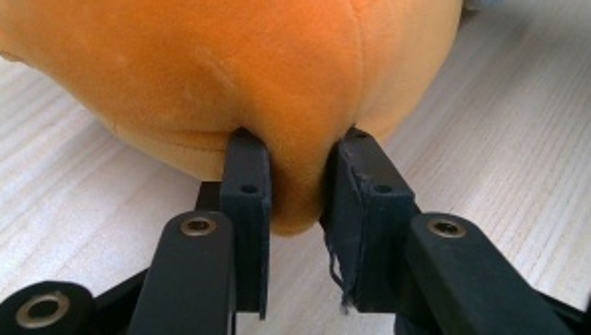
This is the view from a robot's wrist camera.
Prompt: Depth of pixel (x=518, y=200) from the viewer?
Response: Approximately 16 cm

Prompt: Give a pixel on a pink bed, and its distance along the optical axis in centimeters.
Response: Pink bed not found

Prompt: Where in the image do you see an orange plush, and how far from the camera (in centimeters)?
Response: (x=236, y=20), 7 cm

